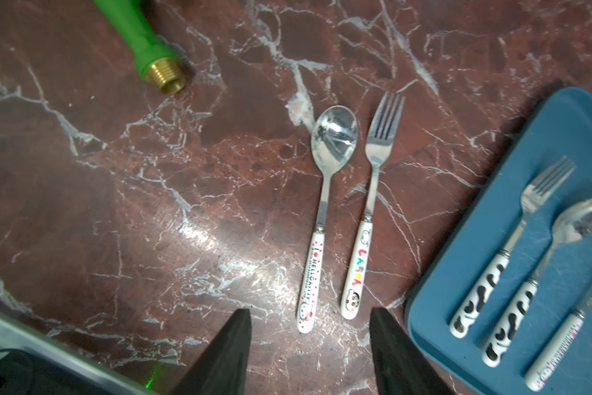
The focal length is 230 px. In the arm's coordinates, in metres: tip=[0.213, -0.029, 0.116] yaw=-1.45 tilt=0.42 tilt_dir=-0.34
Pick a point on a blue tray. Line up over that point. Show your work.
Blue tray: at (571, 128)
Where the gripper would land: (285, 236)
Gap right in the picture ≈ 0.275 m
Gap up in the picture ≈ 0.088 m
Picture right, in the arm's axes = (cos(yaw), sin(yaw)) = (cos(-1.45), sin(-1.45)) = (0.121, -0.993)
Picture up, in the arm's axes = (-sin(yaw), cos(yaw)) = (0.993, 0.121)
Move = gap right × picture right + gap up × picture up = 0.275 × (0.121, -0.993) + 0.088 × (0.993, 0.121) = (0.121, -0.262) m
Target = tip + move = (0.213, -0.029) + (0.121, -0.262) = (0.334, -0.291) m
Distance to move = √(0.121² + (-0.262)²) = 0.289 m
Lined up already (within 0.02 m)? 0.289 ≥ 0.02, so no
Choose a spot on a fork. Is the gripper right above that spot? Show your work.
Fork: at (383, 128)
Where the gripper would land: (285, 236)
Gap right in the picture ≈ 0.083 m
Gap up in the picture ≈ 0.085 m
Picture right, in the arm's axes = (cos(yaw), sin(yaw)) = (cos(-1.45), sin(-1.45)) = (0.121, -0.993)
Picture up, in the arm's axes = (-sin(yaw), cos(yaw)) = (0.993, 0.121)
Move = gap right × picture right + gap up × picture up = 0.083 × (0.121, -0.993) + 0.085 × (0.993, 0.121) = (0.094, -0.072) m
Target = tip + move = (0.213, -0.029) + (0.094, -0.072) = (0.307, -0.101) m
Distance to move = √(0.094² + (-0.072)²) = 0.118 m
Lined up (within 0.02 m)? 0.118 ≥ 0.02, so no
